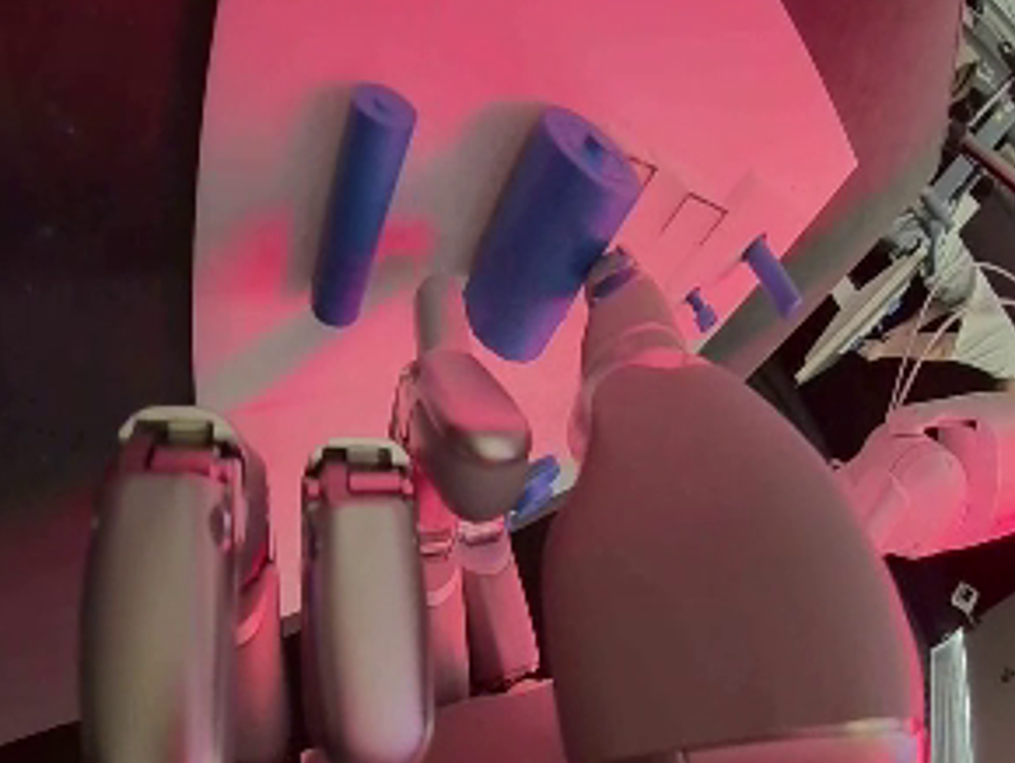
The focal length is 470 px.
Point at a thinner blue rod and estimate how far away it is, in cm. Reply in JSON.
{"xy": [358, 204], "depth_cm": 9.9}
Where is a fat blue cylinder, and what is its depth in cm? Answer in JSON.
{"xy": [551, 229], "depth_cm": 12.7}
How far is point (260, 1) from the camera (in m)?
0.066
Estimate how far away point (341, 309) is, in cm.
11.8
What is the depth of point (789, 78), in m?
0.171
